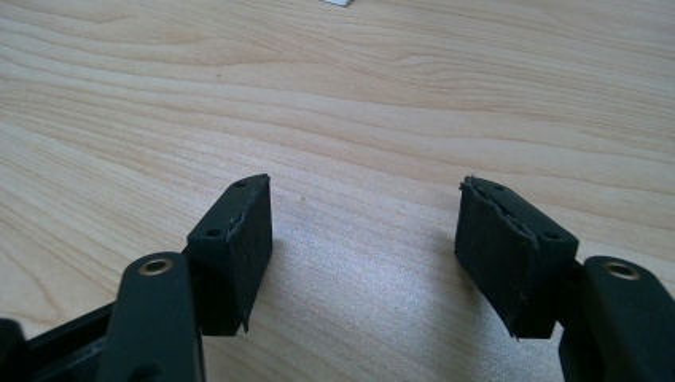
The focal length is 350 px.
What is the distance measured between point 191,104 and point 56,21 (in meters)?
0.108

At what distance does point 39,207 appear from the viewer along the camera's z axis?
11.6 cm

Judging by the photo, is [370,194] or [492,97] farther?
[492,97]

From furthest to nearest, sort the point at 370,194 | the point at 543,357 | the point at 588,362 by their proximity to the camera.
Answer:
the point at 370,194 > the point at 543,357 > the point at 588,362

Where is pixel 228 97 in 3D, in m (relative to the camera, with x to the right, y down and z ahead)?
(-0.046, -0.041, 0.149)

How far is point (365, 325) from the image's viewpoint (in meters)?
0.096

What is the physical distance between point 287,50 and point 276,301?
12.3 cm

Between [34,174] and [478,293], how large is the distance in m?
0.158

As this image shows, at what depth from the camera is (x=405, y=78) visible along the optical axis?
158 mm

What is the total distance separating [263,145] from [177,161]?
32 millimetres

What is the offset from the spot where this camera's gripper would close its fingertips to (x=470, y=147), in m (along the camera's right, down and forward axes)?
(0.044, -0.026, 0.023)

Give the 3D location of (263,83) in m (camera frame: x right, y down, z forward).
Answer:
(-0.033, -0.049, 0.155)

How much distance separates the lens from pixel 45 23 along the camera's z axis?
181 millimetres

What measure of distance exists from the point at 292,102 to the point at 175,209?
65 mm

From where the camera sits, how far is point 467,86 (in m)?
0.155

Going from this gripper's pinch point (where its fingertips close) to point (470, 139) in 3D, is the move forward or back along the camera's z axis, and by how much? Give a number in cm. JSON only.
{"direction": "forward", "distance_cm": 2.5}

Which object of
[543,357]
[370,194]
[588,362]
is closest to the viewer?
[588,362]

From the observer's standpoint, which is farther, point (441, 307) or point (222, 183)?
point (222, 183)

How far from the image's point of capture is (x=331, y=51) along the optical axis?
0.554ft

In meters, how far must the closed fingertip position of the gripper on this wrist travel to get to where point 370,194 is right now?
0.012

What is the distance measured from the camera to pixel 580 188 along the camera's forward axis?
12.4cm

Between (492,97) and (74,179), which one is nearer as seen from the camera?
(74,179)

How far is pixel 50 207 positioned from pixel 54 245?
0.016m

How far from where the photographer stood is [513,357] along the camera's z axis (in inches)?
3.62

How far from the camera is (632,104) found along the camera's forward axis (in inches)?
5.91

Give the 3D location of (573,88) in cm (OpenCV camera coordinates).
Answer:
(10.9, -4.7, 15.6)

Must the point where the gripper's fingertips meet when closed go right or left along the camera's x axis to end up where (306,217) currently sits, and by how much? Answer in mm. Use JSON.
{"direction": "left", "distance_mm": 19}
